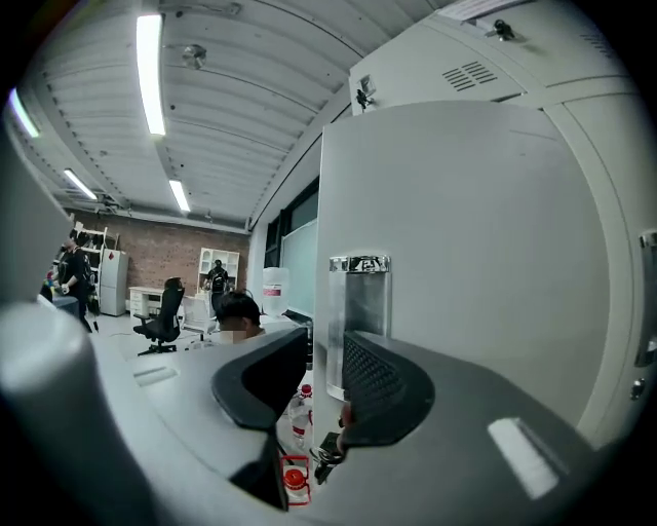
**Give the depth of the point at <279, 195> relative to the camera.**
approx. 2.57 metres

**Depth-wise, which is further back, the point at <244, 166> or the point at <345, 286>?**
the point at <244, 166>

**Measure the straight-line distance from the chrome handle at <360, 308> to the point at <256, 170>.**
approx. 2.81 metres

**Tell me the distance from the viewpoint to the chrome handle at <360, 308>.**
approx. 0.10 metres

**how far is it the point at <244, 166> to the point at <253, 127>**
approx. 0.79 metres

**Which one is closer up, the point at <253, 127> or the point at <256, 170>?**
the point at <253, 127>

**In terms of distance to the camera, which is greater: the point at <279, 183> or the point at <255, 188>?**
the point at <255, 188>

